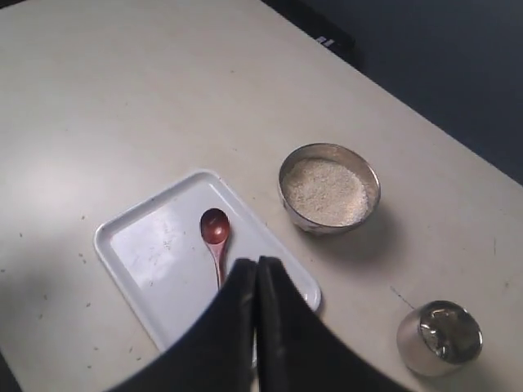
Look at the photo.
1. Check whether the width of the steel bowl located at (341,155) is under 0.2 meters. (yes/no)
Yes.
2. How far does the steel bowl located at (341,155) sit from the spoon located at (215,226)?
The segment joining the spoon located at (215,226) and the steel bowl located at (341,155) has a length of 20.9 centimeters.
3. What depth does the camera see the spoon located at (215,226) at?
Along the camera's viewing axis, the spoon located at (215,226) is 54.7 centimeters out.
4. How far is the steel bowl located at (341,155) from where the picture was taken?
The distance from the camera to the steel bowl located at (341,155) is 58.6 centimeters.
